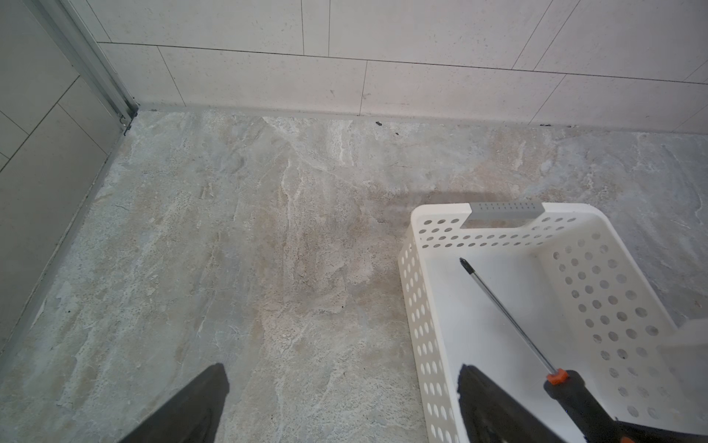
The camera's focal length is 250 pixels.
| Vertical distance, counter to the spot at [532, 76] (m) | 0.065 |
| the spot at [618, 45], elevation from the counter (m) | 0.113 |
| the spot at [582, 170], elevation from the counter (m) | 0.000 |
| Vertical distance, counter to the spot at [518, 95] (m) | 0.034 |
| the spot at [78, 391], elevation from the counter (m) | 0.000 |
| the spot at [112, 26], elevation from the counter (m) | 0.087 |
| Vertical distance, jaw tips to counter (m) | 0.167 |
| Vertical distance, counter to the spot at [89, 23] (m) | 0.088 |
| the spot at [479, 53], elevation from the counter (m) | 0.089 |
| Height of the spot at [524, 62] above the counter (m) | 0.083 |
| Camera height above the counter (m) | 0.274 |
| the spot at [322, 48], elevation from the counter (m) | 0.081 |
